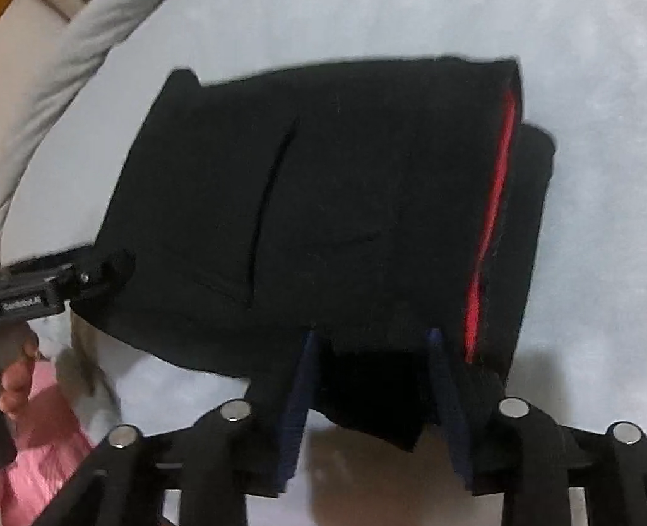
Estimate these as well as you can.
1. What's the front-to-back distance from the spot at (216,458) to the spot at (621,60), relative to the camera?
roughly 10.7 cm
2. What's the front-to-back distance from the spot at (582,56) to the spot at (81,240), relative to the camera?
roughly 23.1 cm
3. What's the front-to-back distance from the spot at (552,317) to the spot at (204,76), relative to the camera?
roughly 23.2 cm
